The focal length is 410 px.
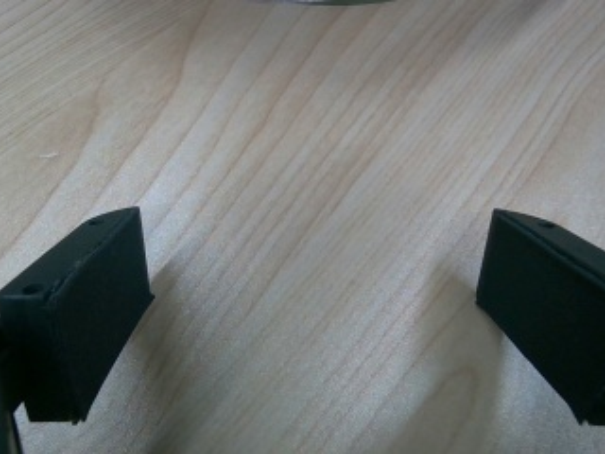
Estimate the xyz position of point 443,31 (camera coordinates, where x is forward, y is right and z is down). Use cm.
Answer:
(14.5, 4.9, -6.8)

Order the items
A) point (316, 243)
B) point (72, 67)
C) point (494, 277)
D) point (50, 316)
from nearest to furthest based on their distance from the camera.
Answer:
1. point (50, 316)
2. point (494, 277)
3. point (316, 243)
4. point (72, 67)

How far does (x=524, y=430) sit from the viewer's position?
90 millimetres

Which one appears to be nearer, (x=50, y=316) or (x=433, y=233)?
(x=50, y=316)

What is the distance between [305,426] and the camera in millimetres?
88

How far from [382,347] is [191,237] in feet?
0.18

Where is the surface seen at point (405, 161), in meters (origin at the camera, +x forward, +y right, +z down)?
(0.120, 0.029, -0.019)

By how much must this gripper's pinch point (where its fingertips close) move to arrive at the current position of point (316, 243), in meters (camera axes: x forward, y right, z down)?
(-0.007, 0.000, -0.003)

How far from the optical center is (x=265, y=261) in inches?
4.10

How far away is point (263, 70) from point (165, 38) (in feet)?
0.12

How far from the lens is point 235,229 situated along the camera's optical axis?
0.11m

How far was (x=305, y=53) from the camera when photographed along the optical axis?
137 mm

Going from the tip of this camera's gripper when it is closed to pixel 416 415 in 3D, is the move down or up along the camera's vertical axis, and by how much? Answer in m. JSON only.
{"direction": "down", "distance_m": 0.033}

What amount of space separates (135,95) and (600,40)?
6.20 inches

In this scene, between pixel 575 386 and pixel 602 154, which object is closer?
pixel 575 386

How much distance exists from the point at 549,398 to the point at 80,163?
0.13 m

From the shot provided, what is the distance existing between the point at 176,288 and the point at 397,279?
0.181 feet

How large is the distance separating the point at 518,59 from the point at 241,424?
0.14 m

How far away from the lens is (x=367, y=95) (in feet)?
0.43

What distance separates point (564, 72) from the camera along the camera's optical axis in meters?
0.14

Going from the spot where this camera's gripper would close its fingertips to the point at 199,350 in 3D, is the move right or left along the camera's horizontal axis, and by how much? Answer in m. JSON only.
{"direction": "left", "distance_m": 0.027}

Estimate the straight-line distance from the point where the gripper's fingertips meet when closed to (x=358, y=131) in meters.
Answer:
0.04

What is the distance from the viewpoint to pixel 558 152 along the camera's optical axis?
0.12 metres

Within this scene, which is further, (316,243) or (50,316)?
(316,243)

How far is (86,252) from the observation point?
0.07 m

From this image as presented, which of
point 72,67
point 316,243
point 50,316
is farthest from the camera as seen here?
point 72,67

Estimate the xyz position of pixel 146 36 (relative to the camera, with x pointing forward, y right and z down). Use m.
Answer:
(0.138, -0.054, -0.065)
